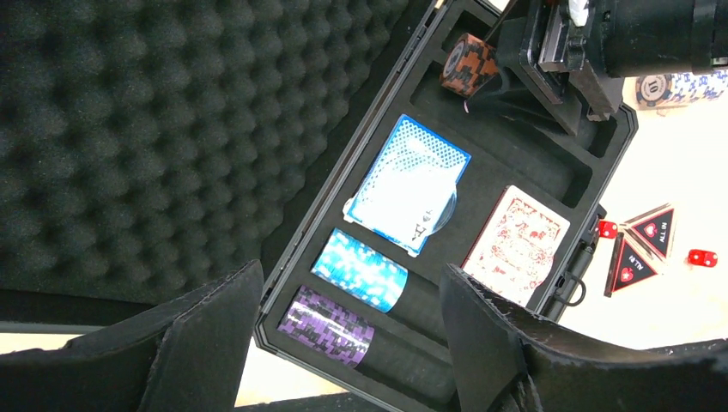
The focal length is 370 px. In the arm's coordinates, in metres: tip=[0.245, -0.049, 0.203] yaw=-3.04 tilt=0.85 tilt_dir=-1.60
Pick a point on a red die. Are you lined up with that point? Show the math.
Red die: pixel (701, 257)
Spot straight below the gripper: (331, 241)
Gap right in the picture ≈ 0.404 m
Gap up in the picture ≈ -0.026 m
Picture right, in the arm's axes = (cos(yaw), sin(yaw)) = (cos(-3.04), sin(-3.04)) = (-0.995, -0.101)
Picture up, in the arm's axes = (-sin(yaw), cos(yaw)) = (0.101, -0.995)
Move = gap right × picture right + gap up × picture up = 0.404 × (-0.995, -0.101) + (-0.026) × (0.101, -0.995) = (-0.405, -0.015) m
Target = tip + move = (0.245, -0.049) + (-0.405, -0.015) = (-0.160, -0.064) m
Distance to move = √((-0.405)² + (-0.015)²) = 0.405 m
Lined up (within 0.02 m)? 0.405 ≥ 0.02, so no
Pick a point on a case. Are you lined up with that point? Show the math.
Case: pixel (395, 341)
Spot straight below the gripper: (331, 241)
Gap right in the picture ≈ 0.058 m
Gap up in the picture ≈ -0.089 m
Picture right, in the arm's axes = (cos(yaw), sin(yaw)) = (cos(-3.04), sin(-3.04)) = (-0.995, -0.101)
Picture up, in the arm's axes = (-sin(yaw), cos(yaw)) = (0.101, -0.995)
Move = gap right × picture right + gap up × picture up = 0.058 × (-0.995, -0.101) + (-0.089) × (0.101, -0.995) = (-0.067, 0.083) m
Target = tip + move = (0.245, -0.049) + (-0.067, 0.083) = (0.178, 0.034) m
Distance to move = √((-0.067)² + 0.083²) = 0.107 m
Lined up (within 0.02 m)? 0.107 ≥ 0.02, so no
